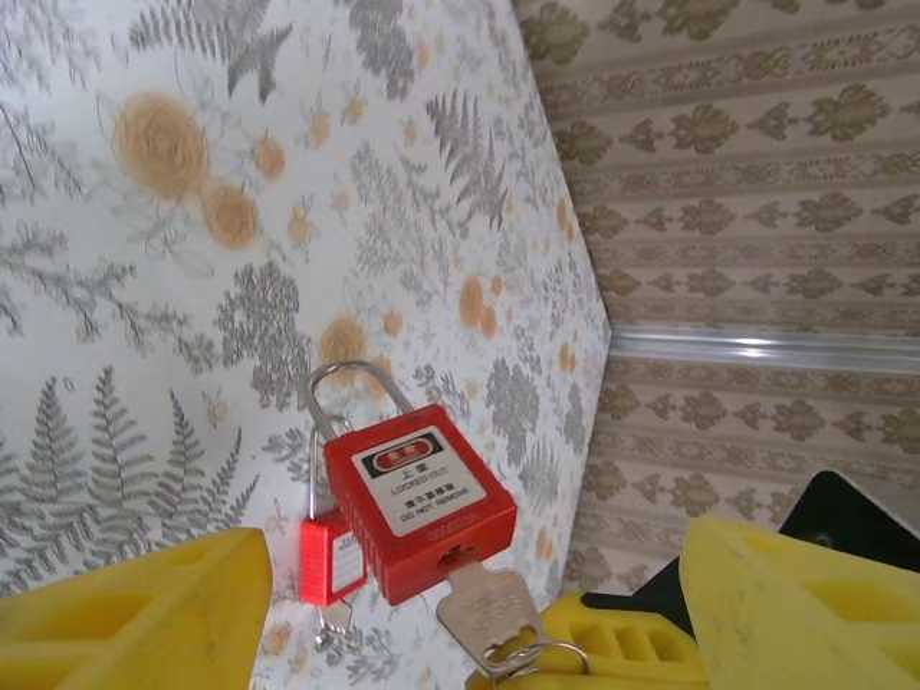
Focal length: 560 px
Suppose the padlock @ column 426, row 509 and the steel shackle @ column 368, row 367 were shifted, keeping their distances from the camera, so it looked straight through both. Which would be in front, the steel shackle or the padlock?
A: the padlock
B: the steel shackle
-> A
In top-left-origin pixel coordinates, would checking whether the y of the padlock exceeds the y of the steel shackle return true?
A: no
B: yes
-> B
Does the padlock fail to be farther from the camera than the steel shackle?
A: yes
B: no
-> A
